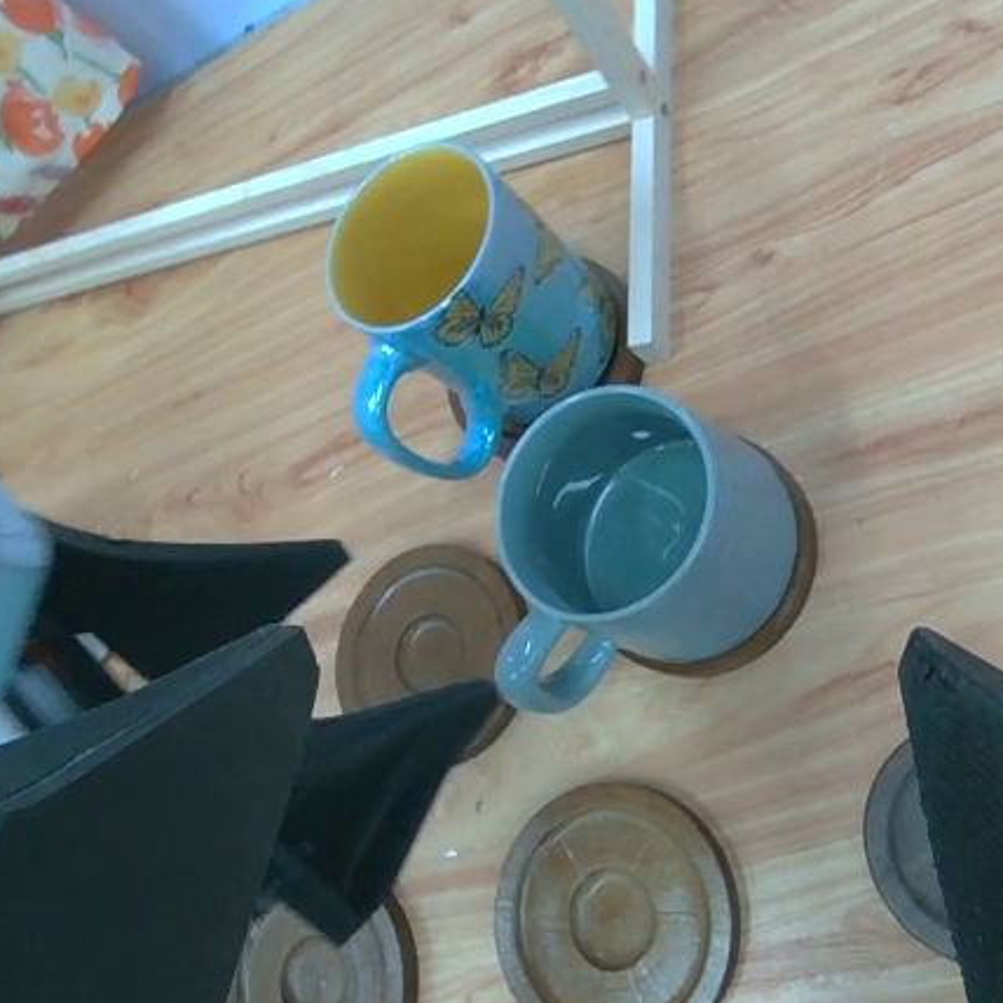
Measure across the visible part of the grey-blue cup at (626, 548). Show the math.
Physical size ≈ 11.7 cm
Endpoints: (499, 547), (794, 551)
Apparent size = sqrt((794 - 499)^2 + (551 - 547)^2) = 295 px
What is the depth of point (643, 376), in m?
0.490
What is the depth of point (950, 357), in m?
0.428
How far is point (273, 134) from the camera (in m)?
0.659
